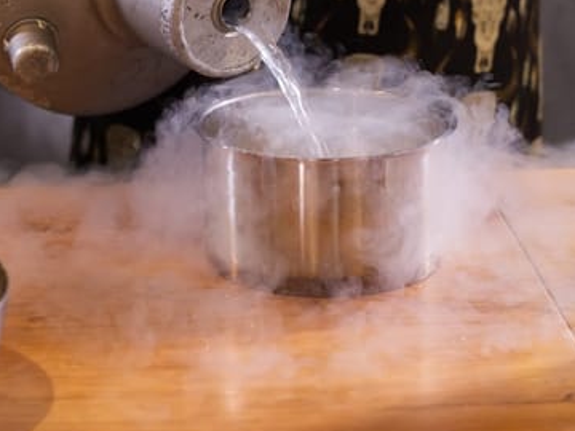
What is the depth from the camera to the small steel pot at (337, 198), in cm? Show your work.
Edge pixels: (199, 129), (446, 130)
Actual span across the view ≈ 17.4 cm
Apparent span = sqrt((446 - 199)^2 + (130 - 129)^2) = 247 px
Focal length ≈ 2350 px
Distance from the camera = focal length * actual span / apparent span = 2350 * 17.4 / 247 = 165.5 cm
